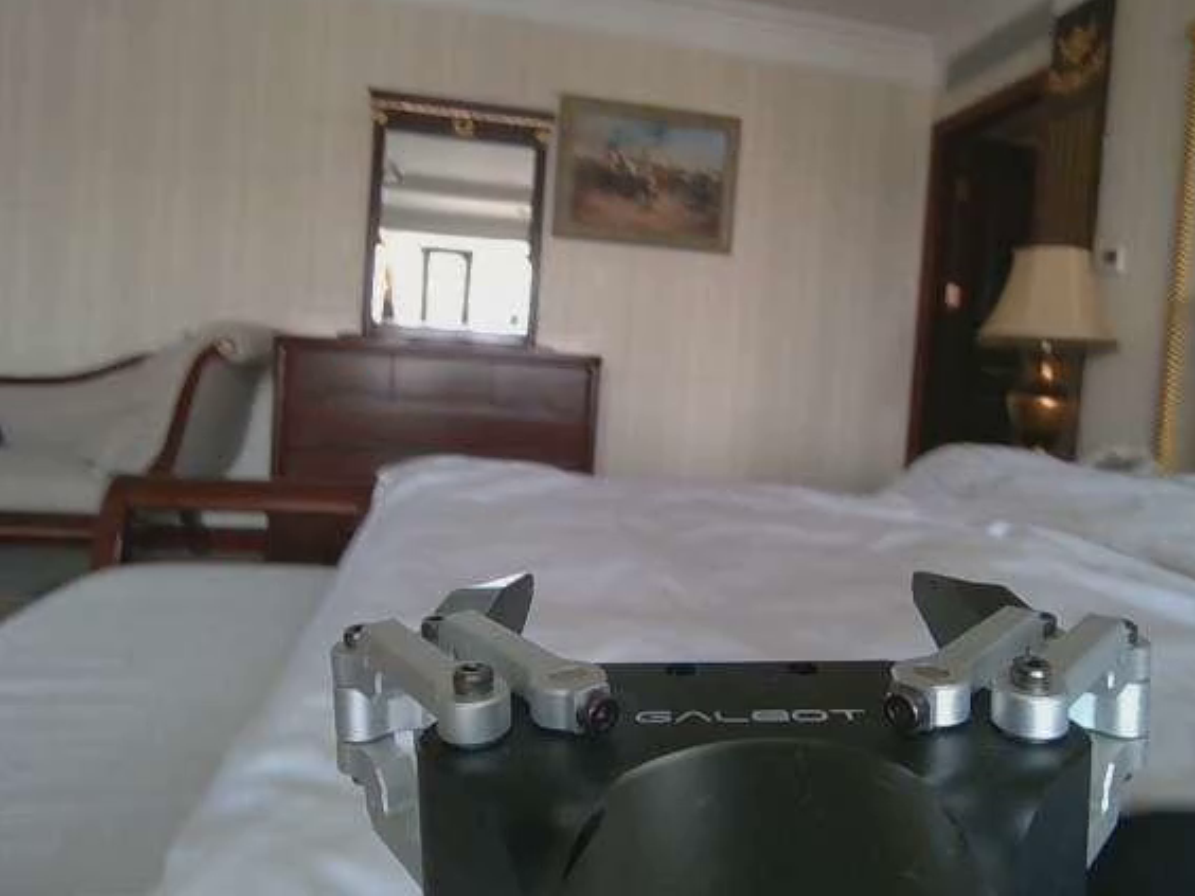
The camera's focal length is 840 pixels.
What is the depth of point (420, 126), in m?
3.395
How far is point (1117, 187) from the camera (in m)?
2.765
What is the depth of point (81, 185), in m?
3.164
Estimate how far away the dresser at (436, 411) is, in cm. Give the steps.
Actual size ≈ 114.0 cm
Opposite edges: (275, 407), (597, 416)
Apparent size = √((597 - 275)² + (416 - 407)²) = 322 px
Depth = focal length × actual size / apparent size = 840 × 114.0 / 322 = 297.4 cm
